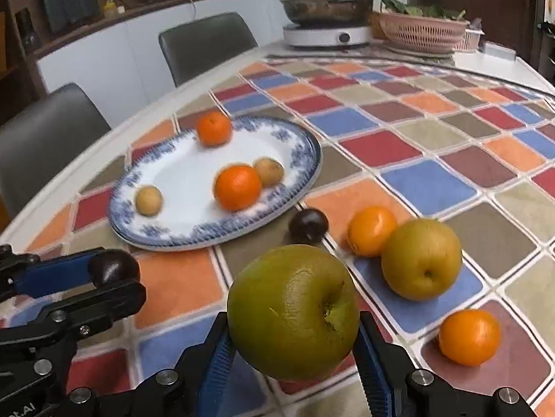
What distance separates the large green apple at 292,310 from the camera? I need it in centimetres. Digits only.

8.9

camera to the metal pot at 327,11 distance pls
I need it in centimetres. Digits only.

59.8

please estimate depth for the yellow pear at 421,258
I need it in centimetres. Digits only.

15.0

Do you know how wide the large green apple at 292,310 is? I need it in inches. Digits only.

1.8

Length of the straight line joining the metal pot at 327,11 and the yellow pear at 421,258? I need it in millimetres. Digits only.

720

